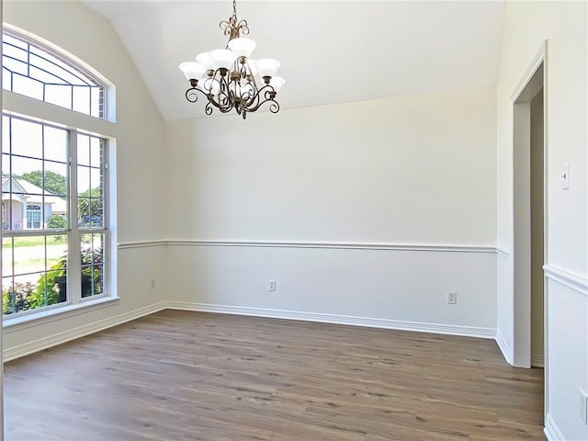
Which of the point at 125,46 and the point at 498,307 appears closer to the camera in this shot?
the point at 498,307

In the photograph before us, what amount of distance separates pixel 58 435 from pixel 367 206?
3256 mm

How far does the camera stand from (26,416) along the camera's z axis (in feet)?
7.66

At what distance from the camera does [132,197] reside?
461cm

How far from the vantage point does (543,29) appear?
7.23ft

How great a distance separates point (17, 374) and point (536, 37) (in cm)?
432

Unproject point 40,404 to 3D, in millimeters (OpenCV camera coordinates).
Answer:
(-1637, 1191, 2477)

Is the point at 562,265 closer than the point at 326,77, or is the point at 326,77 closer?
the point at 562,265

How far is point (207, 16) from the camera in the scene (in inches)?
154

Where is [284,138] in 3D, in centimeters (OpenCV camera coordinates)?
(-11, -97, 454)

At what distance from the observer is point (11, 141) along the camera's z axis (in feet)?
11.0

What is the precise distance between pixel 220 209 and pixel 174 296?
4.41 ft

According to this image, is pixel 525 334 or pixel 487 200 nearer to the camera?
pixel 525 334

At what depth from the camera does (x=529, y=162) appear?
3006 millimetres

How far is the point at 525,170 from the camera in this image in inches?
119

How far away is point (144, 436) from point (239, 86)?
8.04 feet

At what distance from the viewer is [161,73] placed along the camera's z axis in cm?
459

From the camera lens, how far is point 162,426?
7.32ft

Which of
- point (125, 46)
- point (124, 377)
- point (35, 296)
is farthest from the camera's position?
point (125, 46)

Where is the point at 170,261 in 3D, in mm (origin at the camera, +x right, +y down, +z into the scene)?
(-1654, 547, 5125)

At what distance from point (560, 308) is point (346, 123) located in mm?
2888

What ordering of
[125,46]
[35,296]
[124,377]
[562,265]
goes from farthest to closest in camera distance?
[125,46], [35,296], [124,377], [562,265]

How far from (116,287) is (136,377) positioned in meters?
1.76
